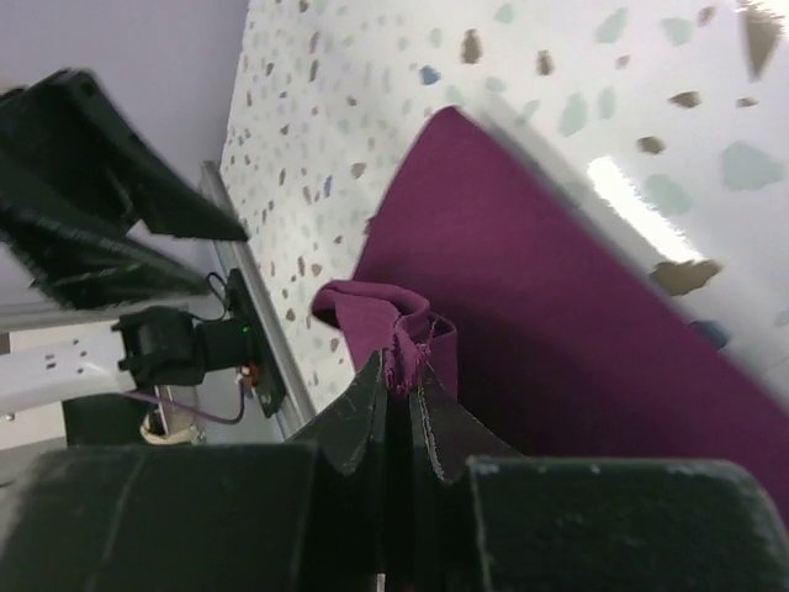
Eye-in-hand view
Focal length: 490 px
From the fingertips, the distance to the purple fabric at 568,358 comes to 80 mm.
